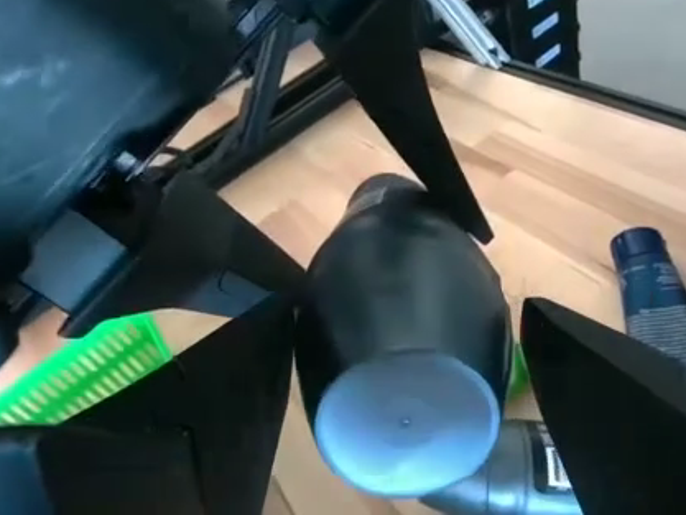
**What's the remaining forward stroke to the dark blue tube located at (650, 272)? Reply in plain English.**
Approx. 0.170 metres.

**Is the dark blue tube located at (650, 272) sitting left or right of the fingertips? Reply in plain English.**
That's right.

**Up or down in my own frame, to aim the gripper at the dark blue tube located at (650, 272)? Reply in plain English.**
Move down.

